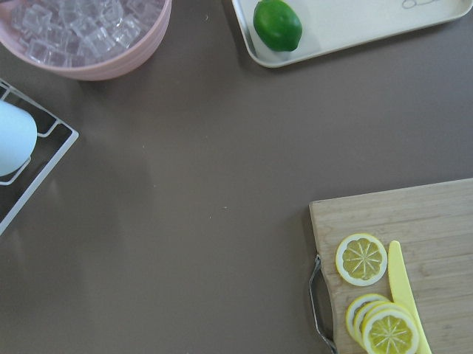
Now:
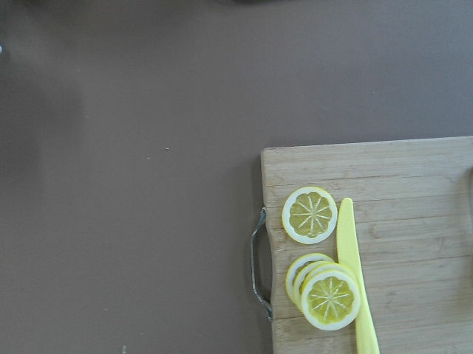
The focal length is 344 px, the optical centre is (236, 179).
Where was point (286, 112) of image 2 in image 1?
[328, 165]
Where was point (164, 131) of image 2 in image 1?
[221, 193]
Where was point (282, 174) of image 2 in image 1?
[332, 223]
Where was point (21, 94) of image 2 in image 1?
[98, 172]
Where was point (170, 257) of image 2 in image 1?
[237, 306]
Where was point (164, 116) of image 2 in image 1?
[220, 180]
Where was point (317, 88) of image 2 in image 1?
[354, 140]
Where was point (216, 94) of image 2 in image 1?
[263, 155]
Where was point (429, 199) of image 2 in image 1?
out of view
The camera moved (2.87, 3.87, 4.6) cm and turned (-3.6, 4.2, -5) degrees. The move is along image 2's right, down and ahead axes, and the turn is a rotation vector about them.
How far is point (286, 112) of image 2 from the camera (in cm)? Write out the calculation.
Match in image 1: (328, 165)
Lens distortion: small
With the camera's turn undone = (328, 165) rotated by (3.6, -4.2, 5) degrees = (304, 151)
Parallax in y = 151 − 112 = 39 px
Pixels from centre = 151 − 179 = -28 px
Depth = (focal length × move down − pixels from centre × move ahead) ÷ parallax = (344 × 3.87 − (-28) × 4.6) ÷ 39 = (1331.28 − (-128.8)) ÷ 39 = 1460.08 ÷ 39 = 37.4 cm
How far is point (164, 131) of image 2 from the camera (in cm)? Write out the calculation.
Match in image 1: (221, 193)
Lens distortion: small
With the camera's turn undone = (221, 193) rotated by (3.6, -4.2, 5) degrees = (195, 169)
Parallax in y = 169 − 131 = 38 px
Pixels from centre = 169 − 179 = -10 px
Depth = (focal length × move down − pixels from centre × move ahead) ÷ parallax = (344 × 3.87 − (-10) × 4.6) ÷ 38 = (1331.28 − (-46)) ÷ 38 = 1377.28 ÷ 38 = 36.2 cm
